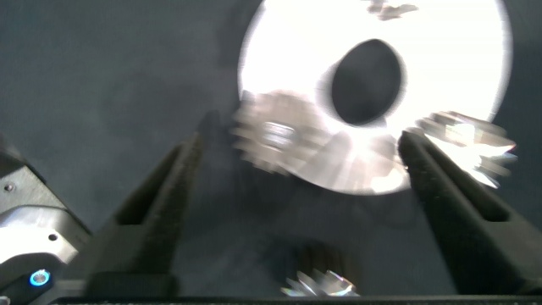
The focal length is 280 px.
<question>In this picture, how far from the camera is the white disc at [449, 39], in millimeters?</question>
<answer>~139 mm</answer>
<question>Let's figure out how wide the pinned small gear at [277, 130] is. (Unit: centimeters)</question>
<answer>~4.8 cm</answer>
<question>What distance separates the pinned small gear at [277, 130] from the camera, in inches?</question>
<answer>~6.4 in</answer>
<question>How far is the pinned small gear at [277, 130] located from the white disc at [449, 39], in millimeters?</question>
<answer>~101 mm</answer>
